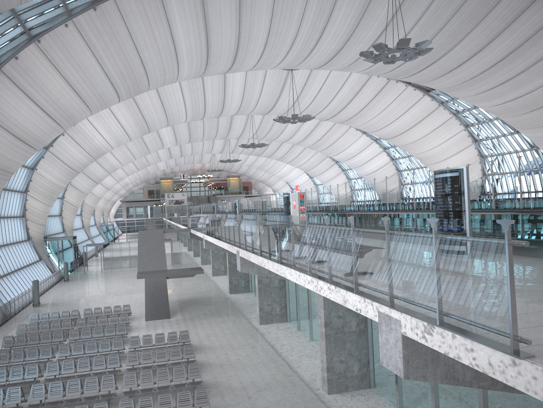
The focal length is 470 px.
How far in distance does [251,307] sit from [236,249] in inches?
605

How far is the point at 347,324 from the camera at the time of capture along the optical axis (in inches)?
624

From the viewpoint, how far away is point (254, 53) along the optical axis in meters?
31.8

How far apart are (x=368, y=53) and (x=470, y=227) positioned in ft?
77.0

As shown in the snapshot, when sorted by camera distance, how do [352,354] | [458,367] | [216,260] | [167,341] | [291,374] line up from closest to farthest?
1. [458,367]
2. [352,354]
3. [291,374]
4. [167,341]
5. [216,260]

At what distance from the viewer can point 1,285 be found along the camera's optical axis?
107 feet

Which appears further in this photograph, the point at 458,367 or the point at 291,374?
the point at 291,374

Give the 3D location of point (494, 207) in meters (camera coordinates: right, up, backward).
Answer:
(5.95, -0.11, -12.56)

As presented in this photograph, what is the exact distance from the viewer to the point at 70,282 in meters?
44.4

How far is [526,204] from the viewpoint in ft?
37.7

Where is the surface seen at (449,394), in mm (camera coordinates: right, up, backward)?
(4453, -4758, -11769)

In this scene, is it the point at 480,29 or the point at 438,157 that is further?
the point at 438,157

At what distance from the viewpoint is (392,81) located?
157 ft

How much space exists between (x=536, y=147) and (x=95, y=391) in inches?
1810

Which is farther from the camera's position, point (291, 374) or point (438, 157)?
point (438, 157)

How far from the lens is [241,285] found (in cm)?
3522

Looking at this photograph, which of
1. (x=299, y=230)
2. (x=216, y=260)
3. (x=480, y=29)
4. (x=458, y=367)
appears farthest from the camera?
(x=216, y=260)

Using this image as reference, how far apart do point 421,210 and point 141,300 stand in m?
23.9

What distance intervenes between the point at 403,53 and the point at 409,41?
220 cm

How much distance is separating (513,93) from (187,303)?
29664 mm

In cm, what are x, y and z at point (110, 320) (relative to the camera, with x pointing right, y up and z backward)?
(-866, -626, -2529)

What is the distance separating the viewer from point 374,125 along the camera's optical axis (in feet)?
180

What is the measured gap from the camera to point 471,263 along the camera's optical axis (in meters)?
4.09
